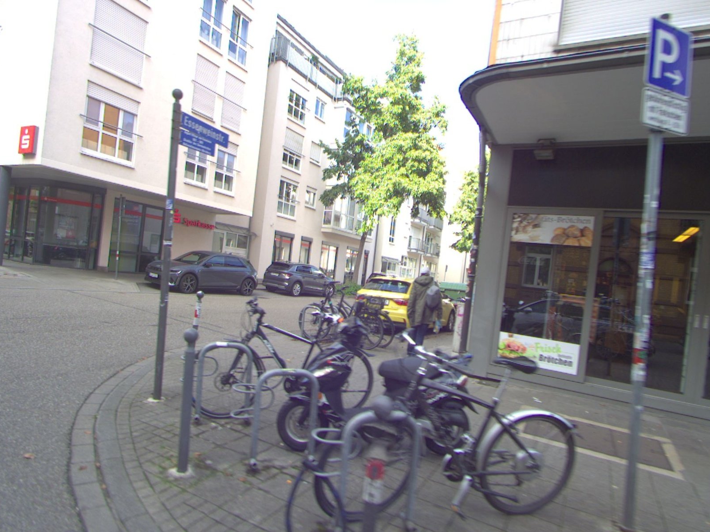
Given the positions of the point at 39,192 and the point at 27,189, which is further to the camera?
the point at 27,189

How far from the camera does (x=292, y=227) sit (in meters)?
26.9

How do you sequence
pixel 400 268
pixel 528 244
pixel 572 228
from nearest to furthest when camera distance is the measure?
pixel 572 228 → pixel 528 244 → pixel 400 268

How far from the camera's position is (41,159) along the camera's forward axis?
1302 cm

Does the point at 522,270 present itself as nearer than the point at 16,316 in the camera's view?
Yes

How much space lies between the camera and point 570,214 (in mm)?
6174

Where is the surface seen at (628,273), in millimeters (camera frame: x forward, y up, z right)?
(10121, -180, 6249)

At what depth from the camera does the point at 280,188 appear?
2561 cm

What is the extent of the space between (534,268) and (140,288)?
13.4 metres

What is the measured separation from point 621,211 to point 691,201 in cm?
73

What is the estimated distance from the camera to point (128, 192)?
58.1ft

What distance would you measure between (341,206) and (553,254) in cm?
2434

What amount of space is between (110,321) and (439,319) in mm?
6082

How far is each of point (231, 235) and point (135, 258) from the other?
20.8 ft

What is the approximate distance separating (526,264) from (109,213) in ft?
54.1

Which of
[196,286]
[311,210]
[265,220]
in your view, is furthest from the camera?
[311,210]

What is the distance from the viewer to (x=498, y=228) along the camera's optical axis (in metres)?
6.58

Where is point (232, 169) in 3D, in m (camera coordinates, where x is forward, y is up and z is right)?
(19.91, 4.20, -5.55)

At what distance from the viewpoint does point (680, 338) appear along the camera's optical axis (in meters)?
6.23

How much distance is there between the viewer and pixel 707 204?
17.7 ft

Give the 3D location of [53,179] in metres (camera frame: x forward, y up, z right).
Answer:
(16.38, 3.12, -11.36)

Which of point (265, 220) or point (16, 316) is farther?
point (265, 220)

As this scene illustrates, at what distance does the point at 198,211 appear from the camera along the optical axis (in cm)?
2124
